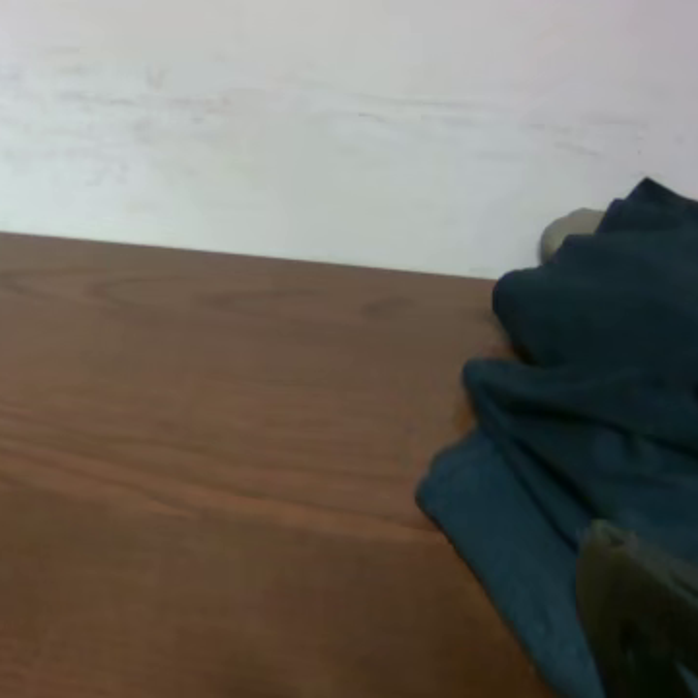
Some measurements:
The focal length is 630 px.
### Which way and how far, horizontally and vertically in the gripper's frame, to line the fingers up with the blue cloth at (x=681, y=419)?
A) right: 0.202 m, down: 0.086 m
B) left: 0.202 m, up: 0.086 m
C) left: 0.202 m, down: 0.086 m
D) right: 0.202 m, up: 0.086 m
A

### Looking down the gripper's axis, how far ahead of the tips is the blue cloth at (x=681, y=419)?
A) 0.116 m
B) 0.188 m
B

